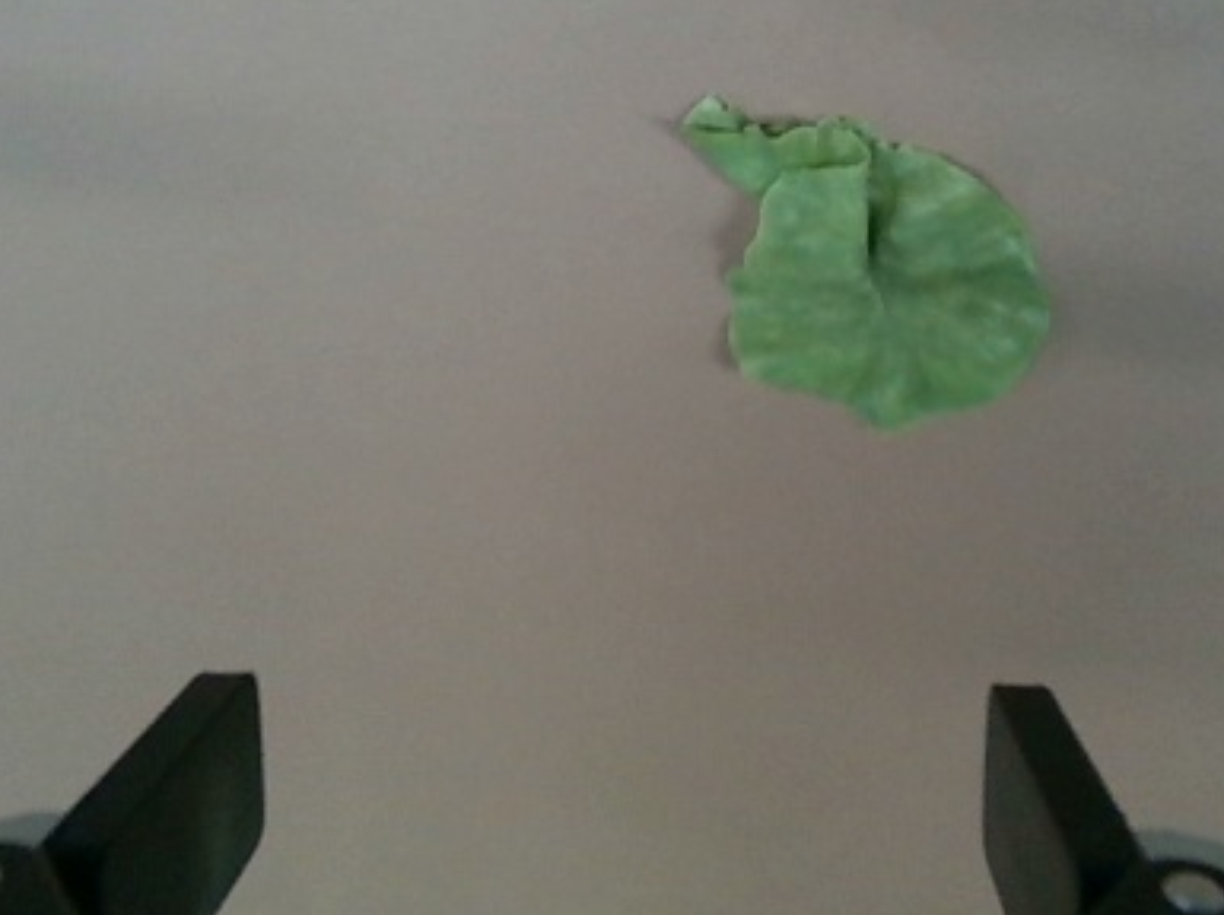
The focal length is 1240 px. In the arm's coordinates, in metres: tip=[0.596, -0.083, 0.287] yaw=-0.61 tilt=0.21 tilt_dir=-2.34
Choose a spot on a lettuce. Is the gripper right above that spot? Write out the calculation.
Lettuce: pixel (894, 287)
Where the gripper would land: (699, 215)
Error right in the picture: about 0.068 m
Error up in the picture: about -0.024 m
Picture right, in the arm's axes = (cos(yaw), sin(yaw)) = (cos(-0.61), sin(-0.61)) = (0.820, -0.573)
Picture up, in the arm's axes = (-sin(yaw), cos(yaw)) = (0.573, 0.820)
Move = error right * picture right + error up * picture up = 0.068 * (0.820, -0.573) + (-0.024) * (0.573, 0.820) = (0.042, -0.059) m
New position = tip + move = (0.596, -0.083) + (0.042, -0.059) = (0.638, -0.142) m
Length of the move = sqrt(0.042^2 + (-0.059)^2) = 0.072 m
Lined up (within 0.02 m)? 0.072 >= 0.02, so no
